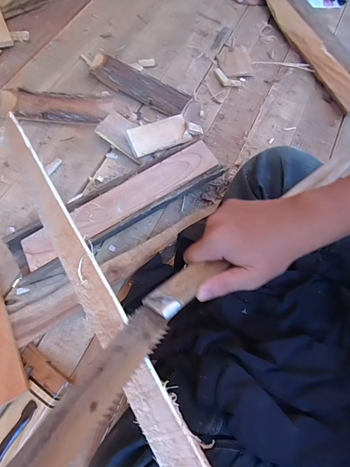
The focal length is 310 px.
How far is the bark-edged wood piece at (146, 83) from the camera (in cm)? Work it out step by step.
Edge pixels: (91, 62), (184, 108)
Actual size ≈ 24.2 cm
Size in pixels = √((184 − 91)² + (108 − 62)²) = 104 px
Depth = focal length × actual size / size in pixels = 310 × 24.2 / 104 = 72.1 cm
